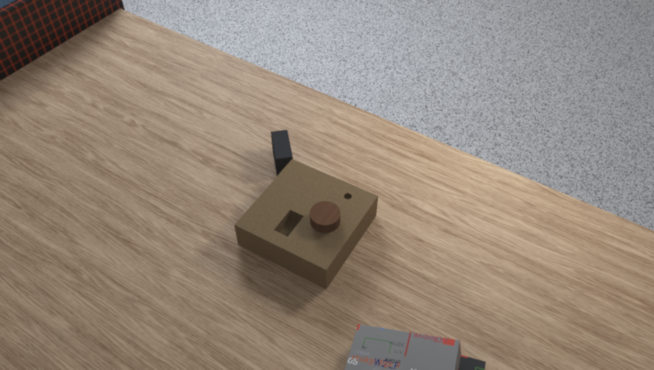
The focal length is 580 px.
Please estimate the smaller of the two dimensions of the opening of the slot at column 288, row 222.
25mm
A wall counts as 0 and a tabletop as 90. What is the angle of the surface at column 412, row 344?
77 deg
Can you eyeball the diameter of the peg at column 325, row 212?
47mm
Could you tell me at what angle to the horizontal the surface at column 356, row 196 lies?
0 deg
